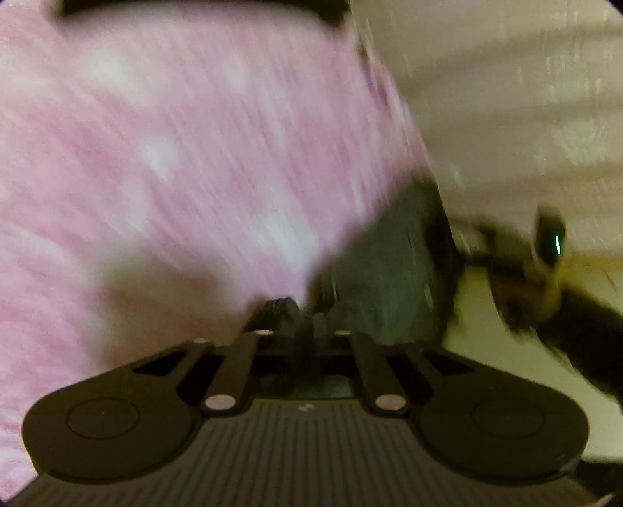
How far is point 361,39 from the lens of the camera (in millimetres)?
323

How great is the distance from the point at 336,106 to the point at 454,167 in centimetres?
70.4

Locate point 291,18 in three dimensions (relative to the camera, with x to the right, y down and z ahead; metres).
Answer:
(-0.016, -0.243, 0.228)

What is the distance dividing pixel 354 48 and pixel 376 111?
0.093 m

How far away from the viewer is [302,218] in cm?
23.1

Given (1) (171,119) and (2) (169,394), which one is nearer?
(2) (169,394)

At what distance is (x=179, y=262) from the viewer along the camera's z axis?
0.531 feet

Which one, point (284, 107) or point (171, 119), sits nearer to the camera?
point (171, 119)

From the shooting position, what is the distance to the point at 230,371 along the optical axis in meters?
0.075

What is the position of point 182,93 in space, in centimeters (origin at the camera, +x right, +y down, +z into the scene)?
(-8.4, -10.7, 16.1)

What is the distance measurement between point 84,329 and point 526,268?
0.414 meters

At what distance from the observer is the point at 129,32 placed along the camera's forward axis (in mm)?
127

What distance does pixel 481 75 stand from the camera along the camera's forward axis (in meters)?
0.526

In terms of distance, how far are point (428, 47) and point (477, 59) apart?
0.142 meters

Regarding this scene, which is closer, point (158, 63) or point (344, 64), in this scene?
point (158, 63)

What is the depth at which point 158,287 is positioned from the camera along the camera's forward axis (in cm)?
15.2

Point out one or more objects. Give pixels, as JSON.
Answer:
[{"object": "jeans", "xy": [389, 268]}]

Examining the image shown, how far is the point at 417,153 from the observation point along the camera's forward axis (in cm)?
39.2
